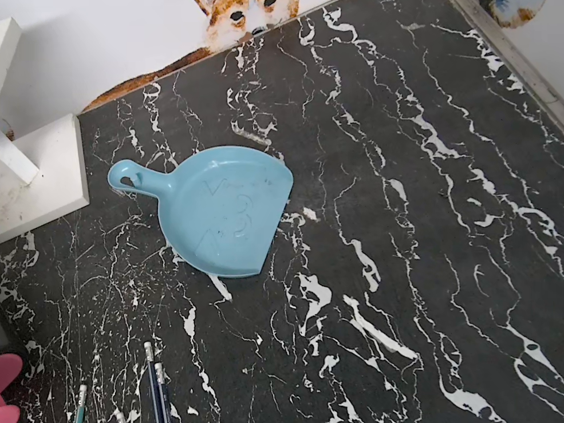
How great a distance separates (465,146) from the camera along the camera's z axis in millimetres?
433

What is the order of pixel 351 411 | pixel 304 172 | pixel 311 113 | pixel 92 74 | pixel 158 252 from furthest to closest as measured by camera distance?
pixel 92 74, pixel 311 113, pixel 304 172, pixel 158 252, pixel 351 411

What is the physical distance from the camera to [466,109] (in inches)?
17.89

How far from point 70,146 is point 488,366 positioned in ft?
1.686

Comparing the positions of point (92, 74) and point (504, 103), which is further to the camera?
point (92, 74)

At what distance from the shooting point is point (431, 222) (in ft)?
1.299

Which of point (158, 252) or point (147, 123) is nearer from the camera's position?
point (158, 252)

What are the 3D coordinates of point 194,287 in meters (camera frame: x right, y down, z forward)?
(-0.092, 0.074, 0.386)

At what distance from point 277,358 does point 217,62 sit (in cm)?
38.2

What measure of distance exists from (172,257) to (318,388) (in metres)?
0.194

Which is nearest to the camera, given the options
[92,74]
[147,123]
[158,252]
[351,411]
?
[351,411]

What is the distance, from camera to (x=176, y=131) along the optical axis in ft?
1.625

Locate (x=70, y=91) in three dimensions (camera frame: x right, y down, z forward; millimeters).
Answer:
(-317, -169, 547)

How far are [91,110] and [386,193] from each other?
0.417m

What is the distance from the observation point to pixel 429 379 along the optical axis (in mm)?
328

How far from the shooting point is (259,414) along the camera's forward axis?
1.057 feet

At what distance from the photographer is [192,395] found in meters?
0.333

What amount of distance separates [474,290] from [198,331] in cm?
24.4

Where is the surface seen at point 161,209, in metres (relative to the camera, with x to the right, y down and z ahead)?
(-0.134, -0.002, 0.407)

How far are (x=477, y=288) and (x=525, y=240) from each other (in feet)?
0.189

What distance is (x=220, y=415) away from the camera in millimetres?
323

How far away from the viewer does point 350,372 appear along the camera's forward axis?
33.4 cm

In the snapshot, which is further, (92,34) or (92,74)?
(92,74)
